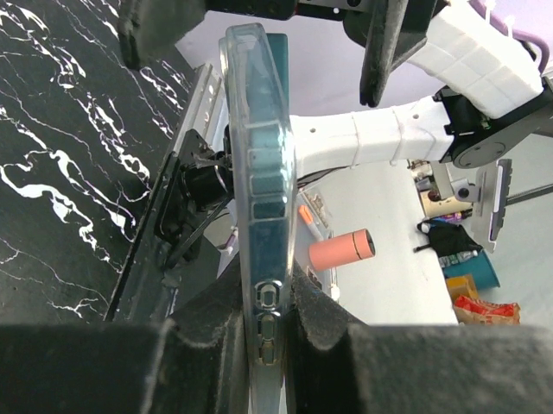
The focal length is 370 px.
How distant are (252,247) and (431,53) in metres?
0.30

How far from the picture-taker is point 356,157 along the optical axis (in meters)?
0.44

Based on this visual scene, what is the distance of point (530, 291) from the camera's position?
8.223 feet

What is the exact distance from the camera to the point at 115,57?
17.90 inches

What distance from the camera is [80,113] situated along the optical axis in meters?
0.38

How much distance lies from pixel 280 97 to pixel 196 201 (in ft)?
1.37

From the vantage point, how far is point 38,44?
35.8 cm

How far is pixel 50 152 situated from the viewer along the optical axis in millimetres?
331

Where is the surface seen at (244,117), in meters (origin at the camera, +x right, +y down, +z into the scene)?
(-0.006, -0.016, 0.066)

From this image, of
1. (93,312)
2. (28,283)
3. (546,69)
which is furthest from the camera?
(546,69)

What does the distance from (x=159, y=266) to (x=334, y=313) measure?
35.9 centimetres

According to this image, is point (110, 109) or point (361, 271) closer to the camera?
point (110, 109)

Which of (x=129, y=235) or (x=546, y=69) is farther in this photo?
(x=546, y=69)

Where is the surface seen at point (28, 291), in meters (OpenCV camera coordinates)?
(-0.186, 0.063, 0.274)

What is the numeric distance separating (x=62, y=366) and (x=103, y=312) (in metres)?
0.33

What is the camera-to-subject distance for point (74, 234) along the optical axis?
0.33m

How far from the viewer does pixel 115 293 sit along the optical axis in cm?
34.4
